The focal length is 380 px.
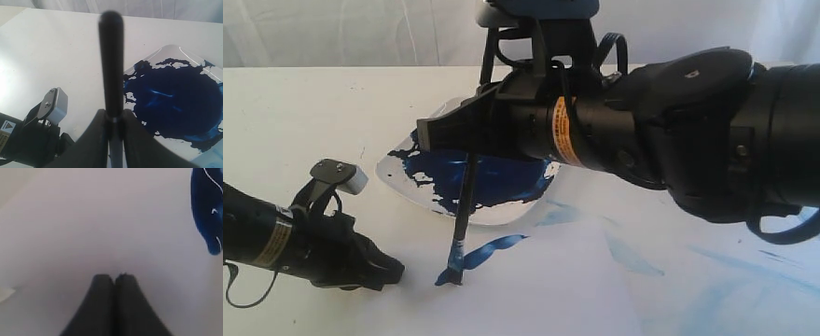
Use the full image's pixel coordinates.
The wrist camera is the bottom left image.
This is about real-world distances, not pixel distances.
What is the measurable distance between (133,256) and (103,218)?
0.018m

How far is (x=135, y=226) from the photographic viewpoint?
14.6cm

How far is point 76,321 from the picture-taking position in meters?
0.090

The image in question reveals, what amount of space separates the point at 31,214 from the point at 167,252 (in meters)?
0.055

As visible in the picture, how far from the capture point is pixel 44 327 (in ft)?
0.421

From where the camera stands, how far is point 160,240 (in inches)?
5.87

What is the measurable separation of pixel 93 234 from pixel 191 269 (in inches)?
1.66

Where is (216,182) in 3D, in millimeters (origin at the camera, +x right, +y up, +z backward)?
(45, 30, -163)

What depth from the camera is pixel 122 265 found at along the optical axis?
0.142 meters

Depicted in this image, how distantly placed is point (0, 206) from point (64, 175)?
0.086 feet

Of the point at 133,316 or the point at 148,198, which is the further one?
the point at 148,198

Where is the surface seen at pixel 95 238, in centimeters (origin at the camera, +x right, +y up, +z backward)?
(-0.6, 0.5, -14.0)

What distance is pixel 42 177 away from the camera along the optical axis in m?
0.136

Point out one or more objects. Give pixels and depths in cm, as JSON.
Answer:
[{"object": "paper", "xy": [125, 188], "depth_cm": 14.7}]

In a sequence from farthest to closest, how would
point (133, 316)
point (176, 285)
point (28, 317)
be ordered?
point (176, 285) > point (28, 317) > point (133, 316)

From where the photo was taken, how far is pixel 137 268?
0.144m

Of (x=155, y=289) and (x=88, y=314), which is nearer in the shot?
(x=88, y=314)

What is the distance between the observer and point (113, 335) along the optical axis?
95 mm
